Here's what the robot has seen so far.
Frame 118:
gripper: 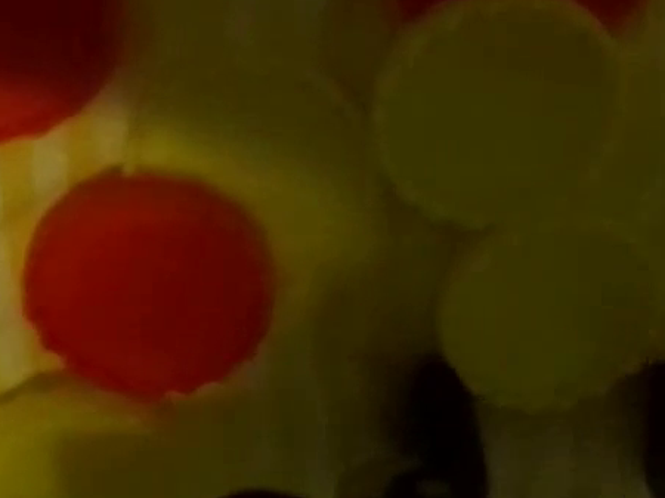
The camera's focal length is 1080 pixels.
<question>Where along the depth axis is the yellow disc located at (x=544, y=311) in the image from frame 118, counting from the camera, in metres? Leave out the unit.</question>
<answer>0.142</answer>
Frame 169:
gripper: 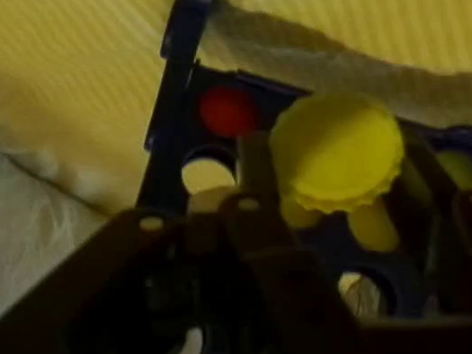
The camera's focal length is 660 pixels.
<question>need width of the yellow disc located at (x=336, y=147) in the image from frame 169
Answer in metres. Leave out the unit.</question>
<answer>0.030</answer>
